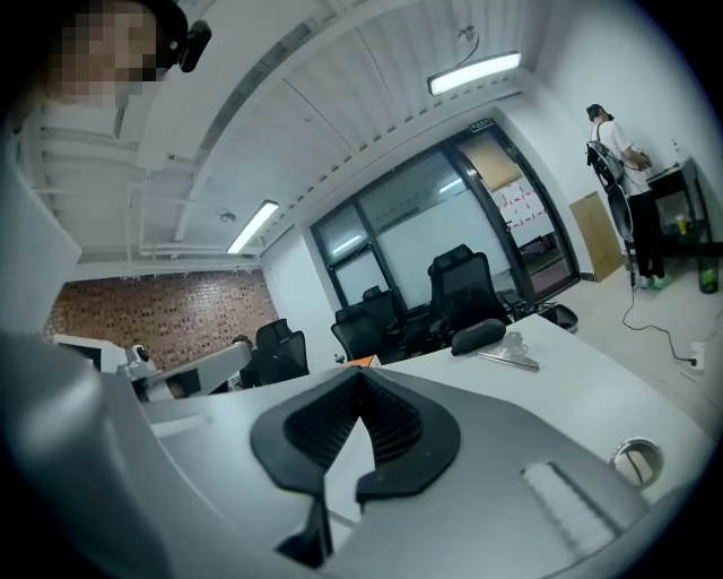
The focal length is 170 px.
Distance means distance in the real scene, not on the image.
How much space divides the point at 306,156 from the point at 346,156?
57.5 cm

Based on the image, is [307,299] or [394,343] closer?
[394,343]

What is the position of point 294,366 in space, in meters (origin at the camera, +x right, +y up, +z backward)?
(-0.567, -0.703, -1.254)

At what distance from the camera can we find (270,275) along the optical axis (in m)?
3.133

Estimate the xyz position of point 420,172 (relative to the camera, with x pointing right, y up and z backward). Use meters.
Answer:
(0.859, 1.629, -2.220)

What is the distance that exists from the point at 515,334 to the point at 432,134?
2.670 metres

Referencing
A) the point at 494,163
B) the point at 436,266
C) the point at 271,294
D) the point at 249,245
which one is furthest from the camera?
the point at 271,294

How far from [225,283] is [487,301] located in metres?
3.646

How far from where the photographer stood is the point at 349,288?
9.267 ft

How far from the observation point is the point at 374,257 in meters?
2.588

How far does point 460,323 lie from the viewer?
4.355ft

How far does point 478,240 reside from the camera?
1985 mm

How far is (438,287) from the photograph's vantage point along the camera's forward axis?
1484 mm

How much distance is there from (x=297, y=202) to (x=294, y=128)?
133.7 cm

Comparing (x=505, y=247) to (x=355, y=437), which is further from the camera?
(x=505, y=247)

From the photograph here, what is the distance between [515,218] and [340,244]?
264.9 centimetres

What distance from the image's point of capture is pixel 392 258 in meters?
2.502

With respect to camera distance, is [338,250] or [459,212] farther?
[338,250]

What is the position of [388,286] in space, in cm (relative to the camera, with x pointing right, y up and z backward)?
(36.7, -7.7, -250.0)

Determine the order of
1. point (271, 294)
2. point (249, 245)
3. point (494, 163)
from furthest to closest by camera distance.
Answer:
point (271, 294) > point (249, 245) > point (494, 163)

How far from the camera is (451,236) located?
2.133m

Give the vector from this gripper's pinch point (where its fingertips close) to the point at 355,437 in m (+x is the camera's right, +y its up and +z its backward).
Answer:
(-0.011, -0.285, -0.187)

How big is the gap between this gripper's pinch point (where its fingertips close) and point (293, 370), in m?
1.432

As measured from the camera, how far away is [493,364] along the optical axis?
325mm

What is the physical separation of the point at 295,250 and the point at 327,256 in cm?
56.2

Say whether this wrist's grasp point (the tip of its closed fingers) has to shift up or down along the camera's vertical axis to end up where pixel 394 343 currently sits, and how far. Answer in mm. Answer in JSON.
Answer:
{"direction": "down", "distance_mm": 642}

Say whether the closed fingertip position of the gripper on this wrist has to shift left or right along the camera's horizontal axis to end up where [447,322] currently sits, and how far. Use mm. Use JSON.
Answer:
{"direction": "right", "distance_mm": 760}
